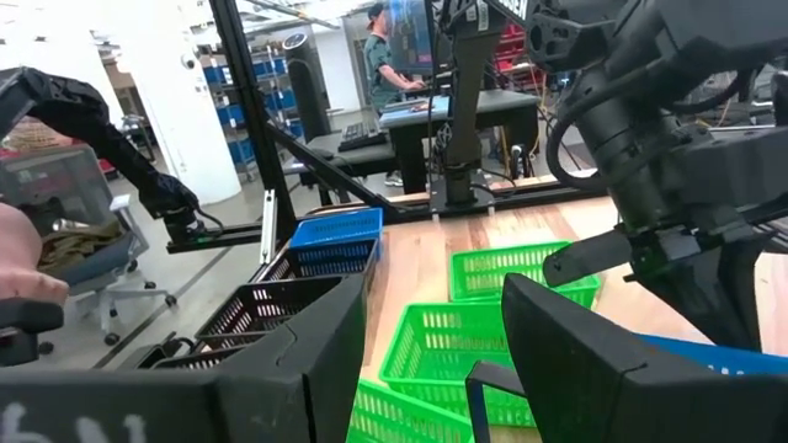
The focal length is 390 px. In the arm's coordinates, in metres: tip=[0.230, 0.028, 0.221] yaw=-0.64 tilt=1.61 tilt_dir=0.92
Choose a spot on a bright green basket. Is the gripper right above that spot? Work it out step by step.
Bright green basket: at (480, 268)
Going straight down, the gripper lands: below the picture
Gap right in the picture ≈ 0.074 m
Gap up in the picture ≈ 0.379 m
Picture right, in the arm's axes = (cos(yaw), sin(yaw)) = (cos(-0.64), sin(-0.64)) = (0.802, -0.597)
Picture up, in the arm's axes = (-sin(yaw), cos(yaw)) = (0.597, 0.802)
Move = gap right × picture right + gap up × picture up = 0.074 × (0.802, -0.597) + 0.379 × (0.597, 0.802) = (0.286, 0.260) m
New position = tip + move = (0.230, 0.028) + (0.286, 0.260) = (0.516, 0.288) m
Distance to move = √(0.286² + 0.260²) = 0.387 m
Lined up (within 0.02 m)? 0.387 ≥ 0.02, so no
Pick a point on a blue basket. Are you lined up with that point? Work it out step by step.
Blue basket: at (731, 362)
Going straight down, the gripper lands: below the picture
Gap right in the picture ≈ 0.177 m
Gap up in the picture ≈ 0.103 m
Picture right, in the arm's axes = (cos(yaw), sin(yaw)) = (cos(-0.64), sin(-0.64)) = (0.802, -0.597)
Picture up, in the arm's axes = (-sin(yaw), cos(yaw)) = (0.597, 0.802)
Move = gap right × picture right + gap up × picture up = 0.177 × (0.802, -0.597) + 0.103 × (0.597, 0.802) = (0.203, -0.023) m
New position = tip + move = (0.230, 0.028) + (0.203, -0.023) = (0.433, 0.005) m
Distance to move = √(0.203² + (-0.023)²) = 0.204 m
Lined up (within 0.02 m)? 0.204 ≥ 0.02, so no
